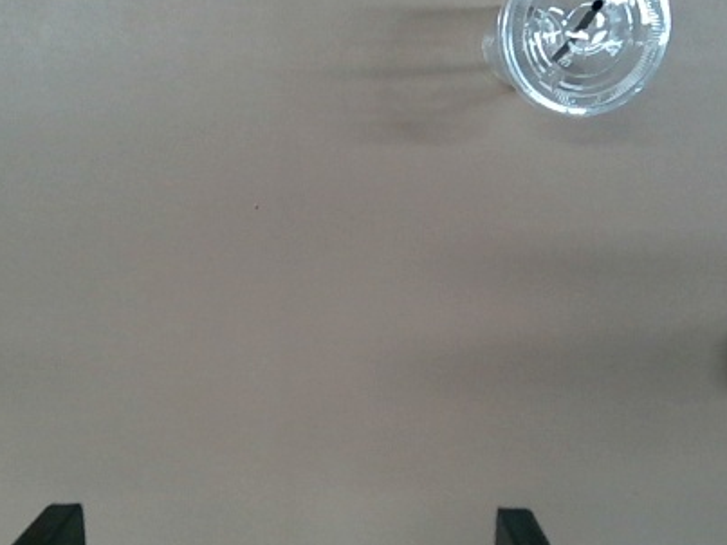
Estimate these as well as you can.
### If I'm looking through this camera, how far away is pixel (11,489)? Reply in plain English.
Maybe 0.620 meters.

### Measure the straight-line distance from pixel (11,489) to pixel (560,473). Reply in plain English.
Straight line: 0.500 meters.

### Guess how far pixel (560,473) is from the lens. Reply in plain English.
Looks like 0.645 meters.

### Pixel (282,307) is how far from the camera? Reply in plain English.
Its depth is about 0.589 meters.

